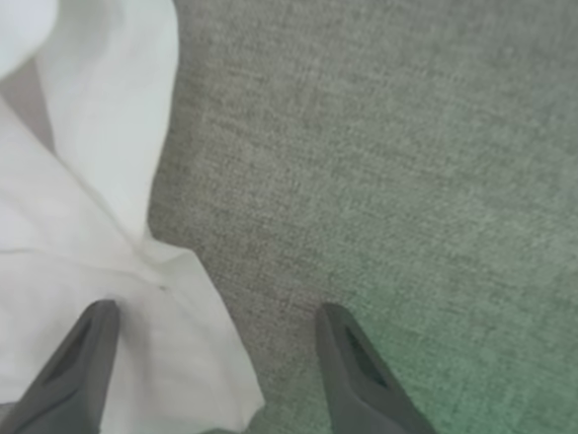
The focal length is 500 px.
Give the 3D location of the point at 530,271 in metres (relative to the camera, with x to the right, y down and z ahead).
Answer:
(0.044, 0.010, 0.101)

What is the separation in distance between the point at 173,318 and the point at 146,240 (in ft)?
0.06

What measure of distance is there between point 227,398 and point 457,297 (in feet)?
0.16

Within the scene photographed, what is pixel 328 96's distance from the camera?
0.11 metres

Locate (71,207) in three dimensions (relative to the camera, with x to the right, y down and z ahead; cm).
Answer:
(-4.5, -0.2, 9.9)

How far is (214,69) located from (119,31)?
0.02 metres

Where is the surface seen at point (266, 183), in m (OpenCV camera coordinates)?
(-0.005, -0.007, 0.106)

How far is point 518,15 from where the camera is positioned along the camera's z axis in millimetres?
105

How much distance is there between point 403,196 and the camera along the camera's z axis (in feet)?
0.34

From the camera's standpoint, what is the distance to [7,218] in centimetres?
9.9

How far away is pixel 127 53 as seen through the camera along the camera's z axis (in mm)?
99

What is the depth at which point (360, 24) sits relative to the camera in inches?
4.23

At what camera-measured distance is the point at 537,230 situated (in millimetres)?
101

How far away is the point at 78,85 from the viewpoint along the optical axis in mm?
100

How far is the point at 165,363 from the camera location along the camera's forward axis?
9.8cm

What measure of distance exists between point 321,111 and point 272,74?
1.3 cm

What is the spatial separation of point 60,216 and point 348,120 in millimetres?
63

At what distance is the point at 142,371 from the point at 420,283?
0.190 feet
